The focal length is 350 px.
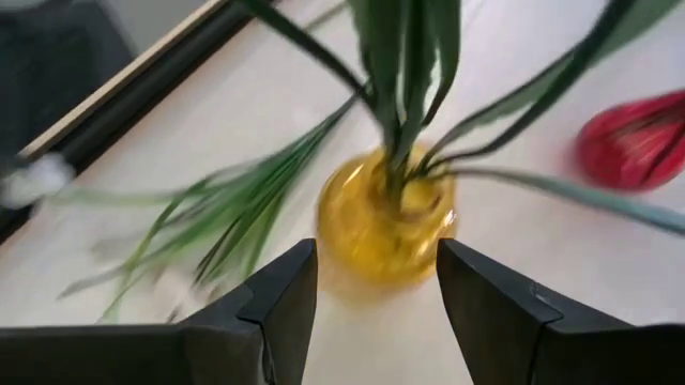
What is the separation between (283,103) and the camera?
281 mm

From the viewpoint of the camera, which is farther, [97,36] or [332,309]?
[97,36]

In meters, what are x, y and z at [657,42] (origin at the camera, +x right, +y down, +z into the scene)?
(0.304, -0.150, 0.334)

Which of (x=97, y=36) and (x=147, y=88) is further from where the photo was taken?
(x=97, y=36)

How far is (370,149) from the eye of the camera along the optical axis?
272 mm

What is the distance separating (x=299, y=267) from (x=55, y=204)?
24.1 centimetres

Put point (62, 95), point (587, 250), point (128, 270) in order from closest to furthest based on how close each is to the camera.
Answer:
point (128, 270)
point (587, 250)
point (62, 95)

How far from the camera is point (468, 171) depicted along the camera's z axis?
26.9 centimetres

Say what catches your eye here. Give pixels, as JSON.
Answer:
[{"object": "yellow vase", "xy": [385, 218]}]

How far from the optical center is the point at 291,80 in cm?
29.0

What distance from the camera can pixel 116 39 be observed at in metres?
0.596

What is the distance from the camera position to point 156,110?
0.269 m

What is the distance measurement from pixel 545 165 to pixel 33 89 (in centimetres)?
73.1

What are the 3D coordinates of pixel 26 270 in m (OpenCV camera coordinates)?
(-0.202, 0.047, 0.216)

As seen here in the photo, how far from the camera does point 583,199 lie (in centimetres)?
26.9

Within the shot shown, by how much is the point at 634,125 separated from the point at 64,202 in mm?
400

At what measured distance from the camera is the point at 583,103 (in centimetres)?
30.5

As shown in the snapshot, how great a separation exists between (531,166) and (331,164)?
16.1cm
